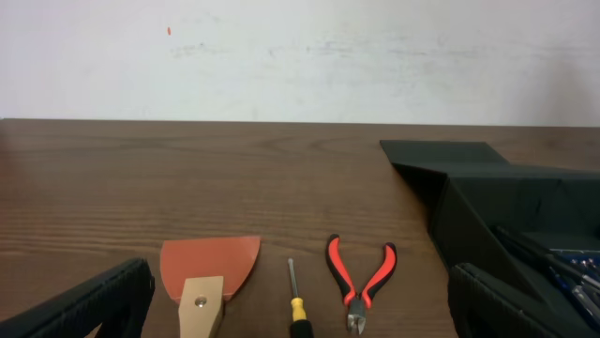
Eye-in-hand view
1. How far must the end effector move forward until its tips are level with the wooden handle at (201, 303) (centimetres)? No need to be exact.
11 cm.
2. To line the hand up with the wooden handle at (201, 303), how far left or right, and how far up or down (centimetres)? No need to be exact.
Left by 9 cm, down by 14 cm.
